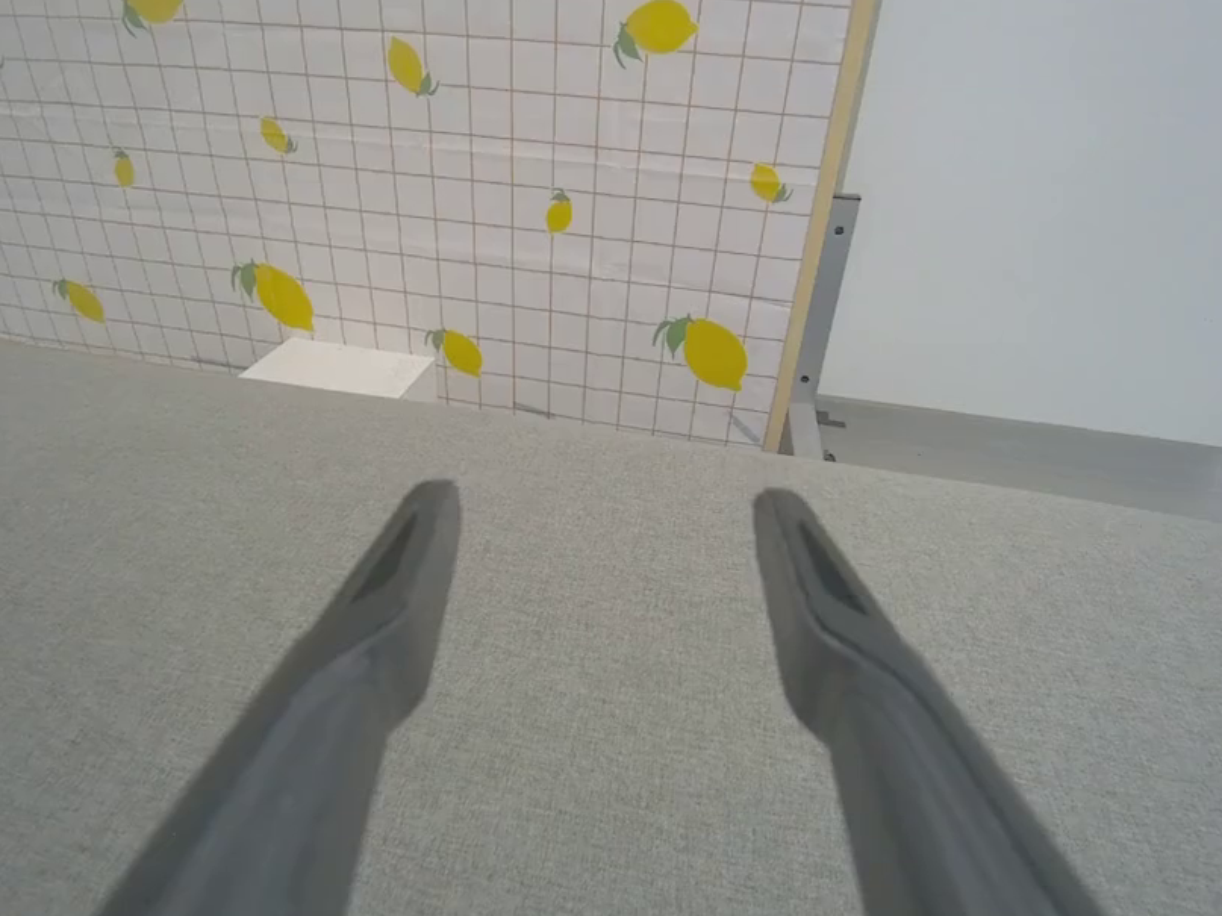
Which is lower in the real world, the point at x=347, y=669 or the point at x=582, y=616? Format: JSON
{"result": "point at x=582, y=616"}
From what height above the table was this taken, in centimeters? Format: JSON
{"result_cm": 22.9}
